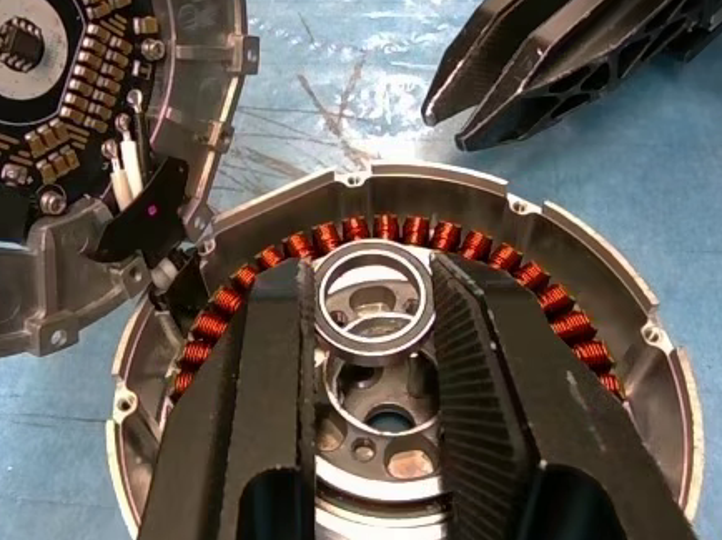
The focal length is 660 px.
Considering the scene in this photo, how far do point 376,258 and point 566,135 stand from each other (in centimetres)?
9.2

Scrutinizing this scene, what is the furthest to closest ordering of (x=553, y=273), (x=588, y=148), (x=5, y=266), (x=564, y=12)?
(x=588, y=148) → (x=564, y=12) → (x=553, y=273) → (x=5, y=266)

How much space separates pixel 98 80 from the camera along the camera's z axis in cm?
10.4

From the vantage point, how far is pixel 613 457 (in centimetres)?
6.4

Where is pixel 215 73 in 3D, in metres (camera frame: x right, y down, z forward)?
(-0.028, -0.038, 0.122)

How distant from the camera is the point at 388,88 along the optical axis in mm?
205

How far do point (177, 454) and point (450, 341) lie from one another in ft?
0.148

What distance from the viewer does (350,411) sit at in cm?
11.1

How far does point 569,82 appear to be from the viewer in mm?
160

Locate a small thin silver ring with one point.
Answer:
(376, 299)

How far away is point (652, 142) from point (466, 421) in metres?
0.137

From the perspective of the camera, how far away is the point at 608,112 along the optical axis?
196 mm

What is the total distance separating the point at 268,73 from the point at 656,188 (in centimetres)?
12.1

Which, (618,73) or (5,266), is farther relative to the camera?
(618,73)

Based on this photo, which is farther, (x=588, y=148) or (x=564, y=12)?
(x=588, y=148)

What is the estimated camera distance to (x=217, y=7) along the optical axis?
11.6 centimetres

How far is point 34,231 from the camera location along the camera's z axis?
10.0cm

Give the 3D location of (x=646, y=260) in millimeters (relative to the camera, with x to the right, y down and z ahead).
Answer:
(70, -3, 165)
